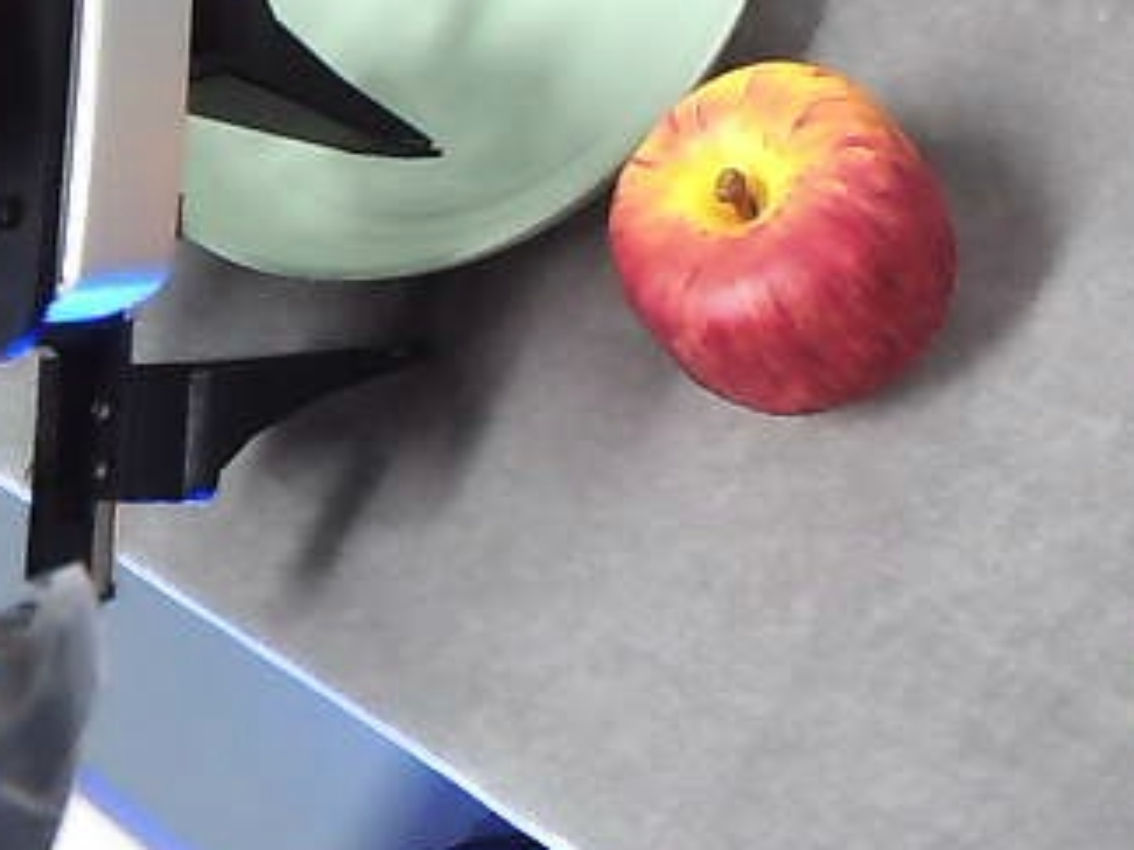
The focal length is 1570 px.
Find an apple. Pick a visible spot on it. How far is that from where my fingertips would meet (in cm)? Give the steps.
Where the fingertips would meet: at (649, 627), depth ≈ 13.4 cm
Apple: at (782, 243), depth ≈ 31.0 cm
Ahead = object depth - fingertip depth = 31.0 - 13.4 = 17.6 cm
Right of the fingertips ≈ 2.6 cm
Down from the fingertips ≈ -4.2 cm
Distance = sqrt(ahead^2 + right^2 + down^2) = sqrt(17.6^2 + 2.6^2 + (-4.2)^2) = 18.3 cm
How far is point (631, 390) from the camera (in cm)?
38.4
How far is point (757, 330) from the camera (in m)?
0.312
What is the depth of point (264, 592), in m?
0.396
